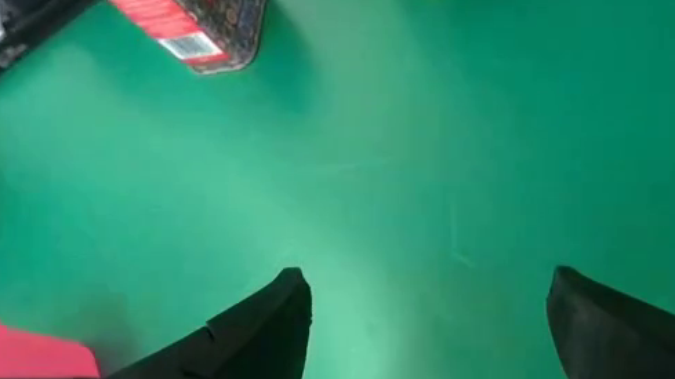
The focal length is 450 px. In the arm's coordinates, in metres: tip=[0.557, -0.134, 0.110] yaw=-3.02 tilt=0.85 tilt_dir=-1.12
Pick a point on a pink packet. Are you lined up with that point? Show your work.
Pink packet: pixel (177, 11)
Spot straight below the gripper: (485, 346)
Error right in the image ≈ -0.122 m
Error up in the image ≈ 0.154 m
Image right, in the arm's axes = (cos(yaw), sin(yaw)) = (cos(-3.02), sin(-3.02)) = (-0.993, -0.121)
Image up, in the arm's axes = (-sin(yaw), cos(yaw)) = (0.121, -0.993)
Move = error right * image right + error up * image up = -0.122 * (-0.993, -0.121) + 0.154 * (0.121, -0.993) = (0.140, -0.138) m
Goal = tip + move = (0.557, -0.134) + (0.140, -0.138) = (0.697, -0.272) m
Distance to move = sqrt(0.140^2 + (-0.138)^2) = 0.197 m
Lined up (within 0.02 m)? 0.197 >= 0.02, so no
